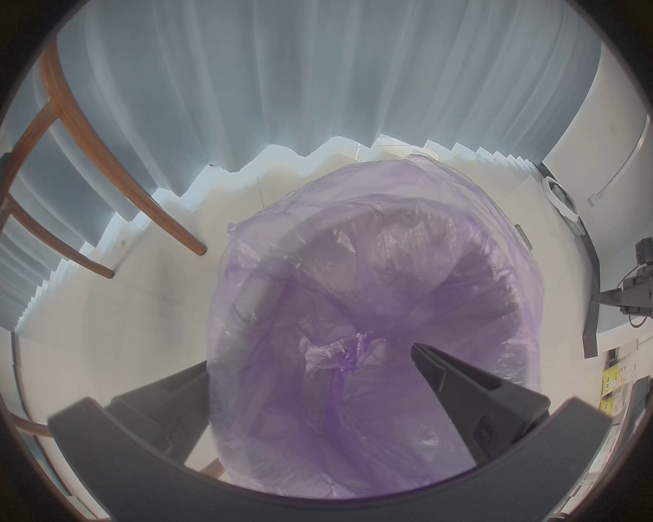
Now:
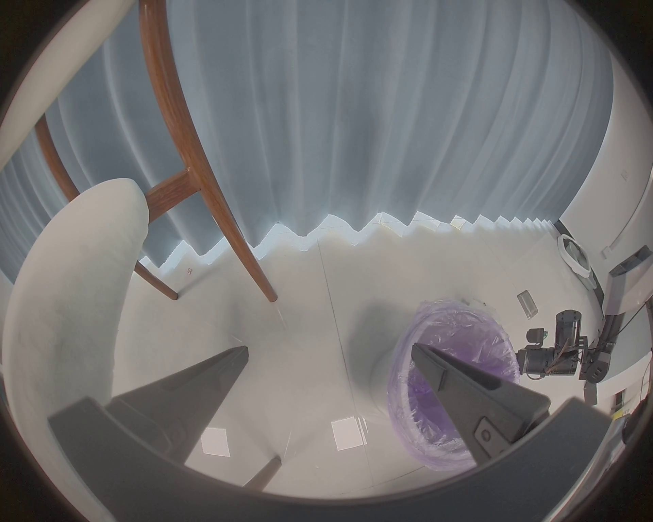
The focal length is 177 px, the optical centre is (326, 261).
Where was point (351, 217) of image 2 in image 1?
[295, 141]
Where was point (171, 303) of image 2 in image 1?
[108, 283]
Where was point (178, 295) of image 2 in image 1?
[113, 272]
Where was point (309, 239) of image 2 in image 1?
[245, 175]
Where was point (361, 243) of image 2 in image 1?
[312, 172]
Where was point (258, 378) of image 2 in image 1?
[193, 350]
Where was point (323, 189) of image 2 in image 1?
[251, 109]
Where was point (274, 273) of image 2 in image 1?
[205, 221]
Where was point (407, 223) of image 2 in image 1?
[368, 146]
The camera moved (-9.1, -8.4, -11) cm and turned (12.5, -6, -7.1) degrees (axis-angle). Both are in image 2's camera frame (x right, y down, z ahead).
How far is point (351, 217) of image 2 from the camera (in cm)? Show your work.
In image 1: (295, 141)
Lens distortion: too large to triangulate
Estimated depth ≈ 60.3 cm
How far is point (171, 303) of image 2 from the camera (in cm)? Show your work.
In image 1: (108, 283)
Lens distortion: too large to triangulate
Estimated depth ≈ 45.2 cm
